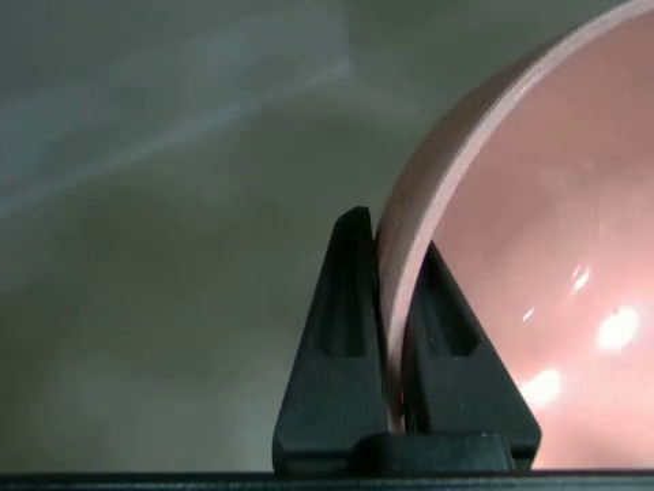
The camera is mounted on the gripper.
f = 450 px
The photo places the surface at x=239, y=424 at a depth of 11.4 inches.
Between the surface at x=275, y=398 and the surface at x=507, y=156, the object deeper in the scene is the surface at x=275, y=398.
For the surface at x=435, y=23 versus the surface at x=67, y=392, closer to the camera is the surface at x=67, y=392.
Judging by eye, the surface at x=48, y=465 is 11.2 inches from the camera.
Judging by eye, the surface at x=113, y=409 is 12.2 inches from the camera.
